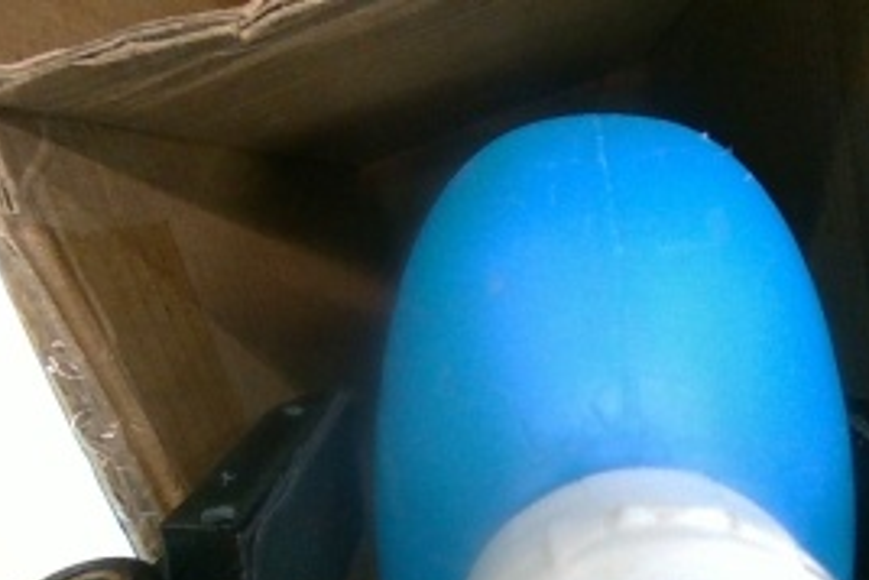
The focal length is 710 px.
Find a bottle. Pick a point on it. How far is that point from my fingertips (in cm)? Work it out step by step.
Where the fingertips would meet: at (572, 437), depth ≈ 11.4 cm
Bottle: at (620, 351), depth ≈ 7.3 cm
Ahead = object depth − fingertip depth = 7.3 − 11.4 = -4.1 cm
Right of the fingertips ≈ 0.2 cm
Down from the fingertips ≈ -1.1 cm
Total distance = √(ahead² + right² + down²) = √((-4.1)² + 0.2² + (-1.1)²) = 4.2 cm
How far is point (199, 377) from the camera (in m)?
0.094
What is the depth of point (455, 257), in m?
0.082
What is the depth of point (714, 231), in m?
0.080
